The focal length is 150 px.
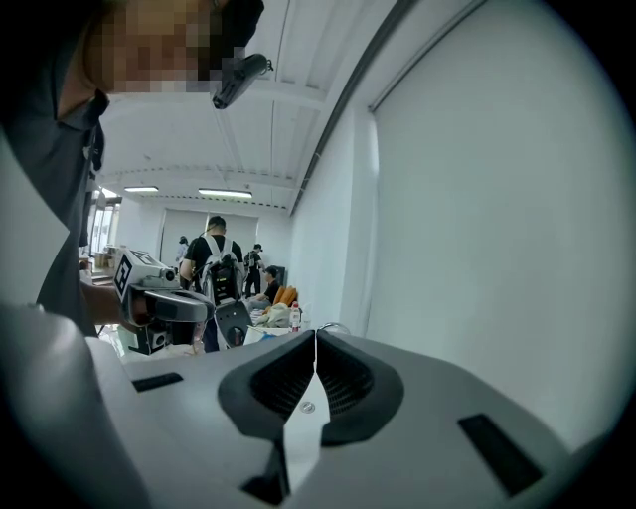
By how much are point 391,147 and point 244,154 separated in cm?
212.5

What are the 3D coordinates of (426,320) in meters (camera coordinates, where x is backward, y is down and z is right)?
(-0.467, 0.244, 0.400)

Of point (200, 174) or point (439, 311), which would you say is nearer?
point (439, 311)

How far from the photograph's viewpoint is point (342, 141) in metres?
1.033

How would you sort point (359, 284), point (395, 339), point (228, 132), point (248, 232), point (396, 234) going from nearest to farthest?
point (395, 339) < point (396, 234) < point (359, 284) < point (228, 132) < point (248, 232)

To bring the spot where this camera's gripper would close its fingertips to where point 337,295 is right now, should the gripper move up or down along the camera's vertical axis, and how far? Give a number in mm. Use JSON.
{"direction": "down", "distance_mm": 184}

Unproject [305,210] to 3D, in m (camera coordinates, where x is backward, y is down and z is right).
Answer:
(-2.266, -0.702, -0.219)

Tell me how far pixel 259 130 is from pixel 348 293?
2.081 m

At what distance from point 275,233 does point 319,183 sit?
2.392m

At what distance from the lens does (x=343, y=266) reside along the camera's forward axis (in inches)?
32.93

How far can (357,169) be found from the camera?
84.0cm

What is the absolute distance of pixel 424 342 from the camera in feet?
1.483

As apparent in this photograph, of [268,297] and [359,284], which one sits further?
[268,297]

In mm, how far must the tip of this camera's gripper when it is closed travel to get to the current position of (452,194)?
624

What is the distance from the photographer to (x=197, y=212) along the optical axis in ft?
10.452

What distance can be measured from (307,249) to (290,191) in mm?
1739

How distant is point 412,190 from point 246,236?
3.749 m

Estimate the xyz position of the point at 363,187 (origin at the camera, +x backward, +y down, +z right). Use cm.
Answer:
(-84.8, -41.4, 26.4)

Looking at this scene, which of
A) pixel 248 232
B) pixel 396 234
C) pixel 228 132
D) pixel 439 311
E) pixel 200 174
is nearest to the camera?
pixel 439 311

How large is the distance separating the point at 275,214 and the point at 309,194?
1896 mm

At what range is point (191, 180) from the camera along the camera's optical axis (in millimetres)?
2109

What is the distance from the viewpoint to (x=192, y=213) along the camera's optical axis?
3141 millimetres

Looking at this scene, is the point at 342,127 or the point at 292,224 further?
the point at 292,224

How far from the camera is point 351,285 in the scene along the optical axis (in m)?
0.822

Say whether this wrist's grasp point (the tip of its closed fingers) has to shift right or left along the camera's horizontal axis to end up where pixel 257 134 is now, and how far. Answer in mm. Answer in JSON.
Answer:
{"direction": "left", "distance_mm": 781}

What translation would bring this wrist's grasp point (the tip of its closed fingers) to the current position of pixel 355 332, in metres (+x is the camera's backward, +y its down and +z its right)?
(-0.719, 0.406, 0.218)

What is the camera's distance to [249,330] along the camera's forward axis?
829 millimetres
